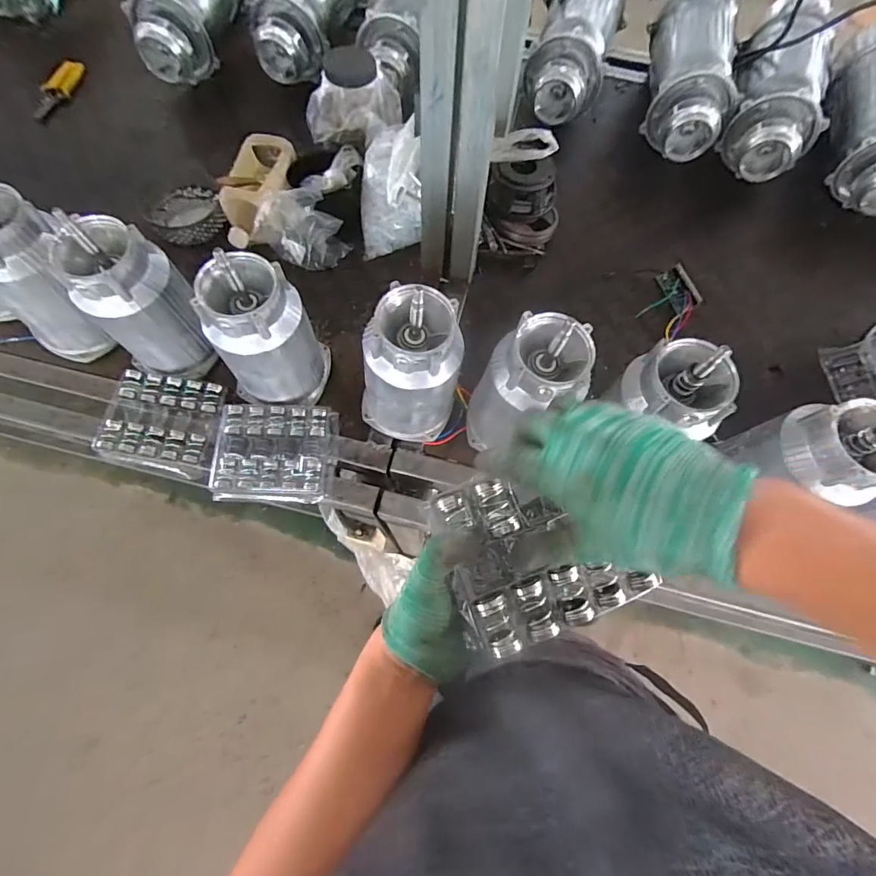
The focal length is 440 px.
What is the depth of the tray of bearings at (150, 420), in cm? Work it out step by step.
Opposite edges: (104, 415), (215, 439)
Physical size parallel to the image plane ≈ 16.6 cm
Apparent size = √((215 - 104)² + (439 - 415)²) = 114 px
Depth = focal length × physical size / apparent size = 440 × 16.6 / 114 = 64.1 cm
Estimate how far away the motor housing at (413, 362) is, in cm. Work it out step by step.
Opposite edges: (425, 286), (393, 439)
Physical size parallel to the image plane ≈ 20.3 cm
Apparent size = √((425 - 393)² + (439 - 286)²) = 156 px
Depth = focal length × physical size / apparent size = 440 × 20.3 / 156 = 57.3 cm
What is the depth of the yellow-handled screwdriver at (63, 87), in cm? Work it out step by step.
Opposite edges: (81, 62), (34, 118)
Physical size parallel to the image plane ≈ 14.6 cm
Apparent size = √((81 - 34)² + (118 - 62)²) = 73 px
Depth = focal length × physical size / apparent size = 440 × 14.6 / 73 = 88.0 cm
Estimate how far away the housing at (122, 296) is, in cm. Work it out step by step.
Opposite edges: (62, 224), (210, 370)
Physical size parallel to the image plane ≈ 27.6 cm
Apparent size = √((210 - 62)² + (370 - 224)²) = 208 px
Depth = focal length × physical size / apparent size = 440 × 27.6 / 208 = 58.4 cm
